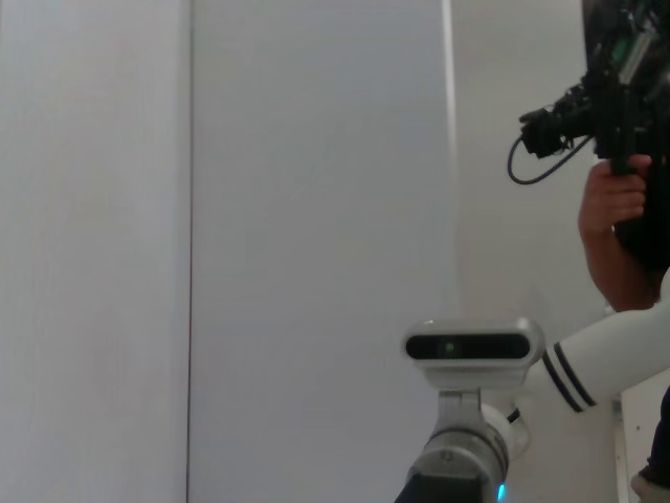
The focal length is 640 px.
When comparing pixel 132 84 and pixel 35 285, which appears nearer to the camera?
pixel 35 285

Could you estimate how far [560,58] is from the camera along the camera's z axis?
5.531 feet

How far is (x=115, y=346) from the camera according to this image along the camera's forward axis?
2.409 ft

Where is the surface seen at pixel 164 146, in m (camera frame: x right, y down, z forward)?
(-0.219, -0.145, 0.860)

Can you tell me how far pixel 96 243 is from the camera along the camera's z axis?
710mm

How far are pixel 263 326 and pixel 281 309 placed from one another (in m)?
0.034

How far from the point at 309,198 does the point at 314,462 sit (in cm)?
34.9

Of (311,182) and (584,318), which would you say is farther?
(584,318)

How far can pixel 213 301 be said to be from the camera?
0.886 meters

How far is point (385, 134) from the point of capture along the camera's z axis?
84.9 cm

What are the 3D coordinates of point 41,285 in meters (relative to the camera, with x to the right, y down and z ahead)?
(-0.278, 0.030, 0.625)

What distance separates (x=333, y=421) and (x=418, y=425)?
0.110m

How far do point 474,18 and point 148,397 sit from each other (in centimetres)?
137.6

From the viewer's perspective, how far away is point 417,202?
0.831 meters

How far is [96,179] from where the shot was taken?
716 mm

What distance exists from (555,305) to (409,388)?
3.006ft

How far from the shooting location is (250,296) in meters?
0.874

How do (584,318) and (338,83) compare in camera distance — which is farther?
(584,318)

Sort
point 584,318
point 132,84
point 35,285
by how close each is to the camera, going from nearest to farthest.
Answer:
point 35,285 → point 132,84 → point 584,318

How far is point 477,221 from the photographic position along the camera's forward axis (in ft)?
5.499

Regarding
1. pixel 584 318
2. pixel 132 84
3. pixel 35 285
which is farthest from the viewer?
pixel 584 318

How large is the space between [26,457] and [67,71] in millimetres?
390

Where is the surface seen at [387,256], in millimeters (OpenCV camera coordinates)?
(78, 3, 834)
